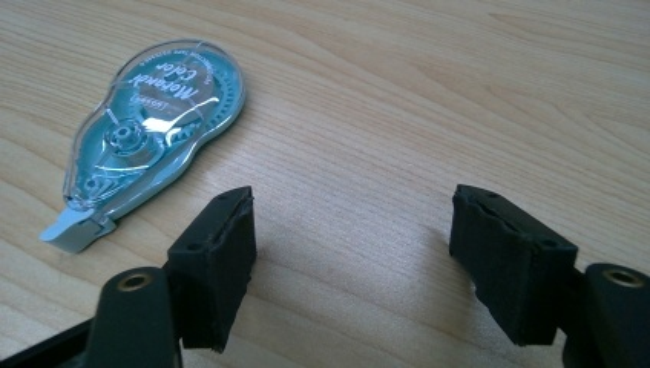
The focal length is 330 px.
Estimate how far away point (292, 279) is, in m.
0.104
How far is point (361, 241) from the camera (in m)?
0.110
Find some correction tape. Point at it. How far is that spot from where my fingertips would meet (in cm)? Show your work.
Where the fingertips would meet: at (350, 203), depth ≈ 11.2 cm
Correction tape: at (172, 103), depth ≈ 12.3 cm
Forward = object depth − fingertip depth = 12.3 − 11.2 = 1.1 cm
Right of the fingertips ≈ -6.5 cm
Down from the fingertips ≈ -3.6 cm
Distance = √(forward² + right² + down²) = √(1.1² + (-6.5)² + (-3.6)²) = 7.5 cm
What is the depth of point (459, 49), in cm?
16.0
